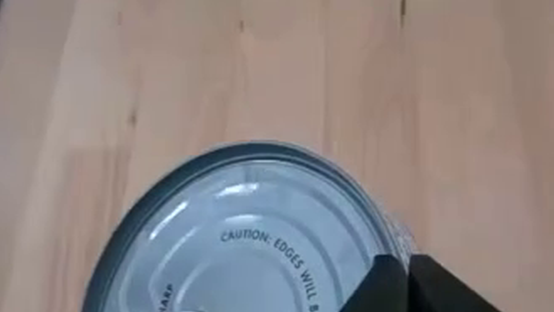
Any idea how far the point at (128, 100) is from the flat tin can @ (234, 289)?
184 millimetres
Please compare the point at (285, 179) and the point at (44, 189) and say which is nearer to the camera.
the point at (285, 179)
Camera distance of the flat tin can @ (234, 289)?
130 millimetres
